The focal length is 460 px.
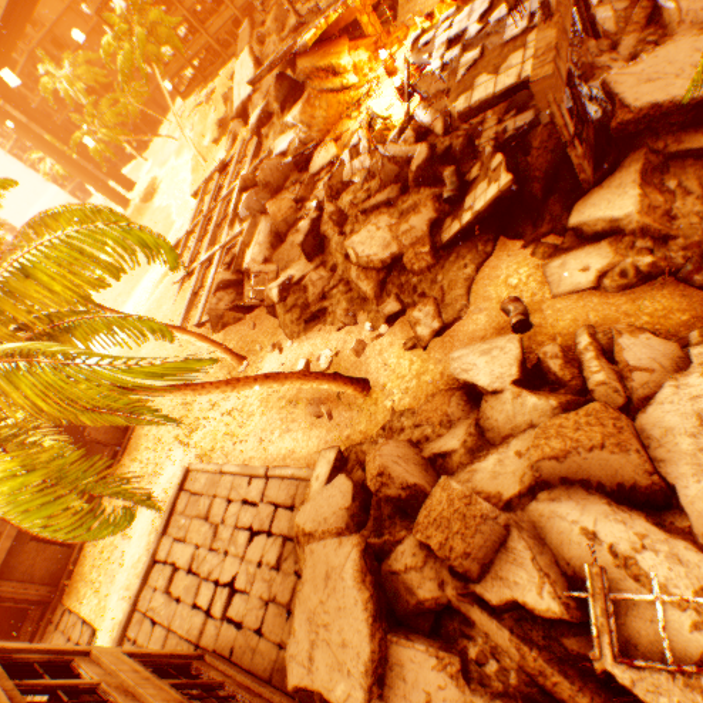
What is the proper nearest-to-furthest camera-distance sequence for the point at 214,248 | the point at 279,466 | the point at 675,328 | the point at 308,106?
the point at 675,328
the point at 279,466
the point at 308,106
the point at 214,248

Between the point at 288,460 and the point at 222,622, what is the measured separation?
16.2 feet

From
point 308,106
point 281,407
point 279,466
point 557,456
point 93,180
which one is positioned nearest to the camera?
point 557,456

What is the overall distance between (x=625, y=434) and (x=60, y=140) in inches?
2758

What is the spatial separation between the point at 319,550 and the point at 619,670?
5.21 m

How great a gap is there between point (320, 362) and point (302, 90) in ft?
57.1

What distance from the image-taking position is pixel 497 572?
6896 mm

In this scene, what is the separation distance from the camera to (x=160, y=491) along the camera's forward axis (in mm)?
18970

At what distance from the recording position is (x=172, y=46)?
133 feet

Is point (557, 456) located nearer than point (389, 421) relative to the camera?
Yes

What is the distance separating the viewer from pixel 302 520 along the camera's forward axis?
11.0 meters

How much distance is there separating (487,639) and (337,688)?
2.86 m

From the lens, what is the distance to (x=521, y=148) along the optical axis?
13.5 metres

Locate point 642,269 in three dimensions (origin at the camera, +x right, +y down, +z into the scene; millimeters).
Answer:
(6371, -1769, 9901)

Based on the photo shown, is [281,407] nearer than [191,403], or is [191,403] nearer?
[281,407]

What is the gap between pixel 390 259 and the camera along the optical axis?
47.2 ft

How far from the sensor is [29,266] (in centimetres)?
833

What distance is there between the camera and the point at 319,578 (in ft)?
28.3

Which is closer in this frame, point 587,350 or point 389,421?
point 587,350

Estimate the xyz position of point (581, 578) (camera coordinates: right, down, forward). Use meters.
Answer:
(3.35, 3.31, 6.41)

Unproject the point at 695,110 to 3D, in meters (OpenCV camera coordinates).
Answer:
(7.22, -5.04, 9.62)

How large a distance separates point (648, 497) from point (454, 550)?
3207 millimetres

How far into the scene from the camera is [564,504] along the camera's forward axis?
704cm
